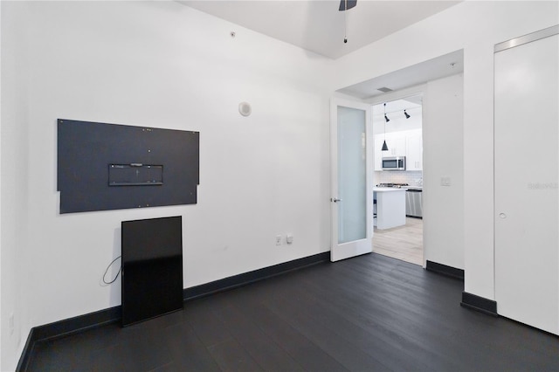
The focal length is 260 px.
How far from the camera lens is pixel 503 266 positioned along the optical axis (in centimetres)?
241

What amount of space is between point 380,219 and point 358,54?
382 cm

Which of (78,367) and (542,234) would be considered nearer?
(78,367)

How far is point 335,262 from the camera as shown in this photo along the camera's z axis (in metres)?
3.96

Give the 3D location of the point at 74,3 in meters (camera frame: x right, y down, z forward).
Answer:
(-1.73, -1.55, 2.18)

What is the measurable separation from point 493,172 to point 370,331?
1888mm

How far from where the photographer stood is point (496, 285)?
96.3 inches

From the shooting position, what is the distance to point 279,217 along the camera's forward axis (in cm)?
349

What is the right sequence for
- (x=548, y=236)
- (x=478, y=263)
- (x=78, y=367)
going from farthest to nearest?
1. (x=478, y=263)
2. (x=548, y=236)
3. (x=78, y=367)

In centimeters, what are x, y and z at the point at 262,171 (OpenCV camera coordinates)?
(-22, -19, 332)

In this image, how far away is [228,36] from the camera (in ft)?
9.88

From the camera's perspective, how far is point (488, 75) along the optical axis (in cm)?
247

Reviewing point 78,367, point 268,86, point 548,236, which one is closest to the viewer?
point 78,367

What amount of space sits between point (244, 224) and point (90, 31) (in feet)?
7.86

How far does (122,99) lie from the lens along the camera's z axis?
240 cm

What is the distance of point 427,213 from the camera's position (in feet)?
12.2

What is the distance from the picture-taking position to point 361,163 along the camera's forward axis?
443cm

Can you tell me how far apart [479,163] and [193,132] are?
2952 millimetres

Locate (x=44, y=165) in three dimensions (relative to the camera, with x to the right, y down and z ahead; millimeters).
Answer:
(-1897, -166, 2080)

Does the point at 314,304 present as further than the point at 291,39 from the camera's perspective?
No

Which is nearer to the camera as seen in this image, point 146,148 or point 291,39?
point 146,148

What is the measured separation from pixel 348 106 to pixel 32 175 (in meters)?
3.89

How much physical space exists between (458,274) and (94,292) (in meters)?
4.11
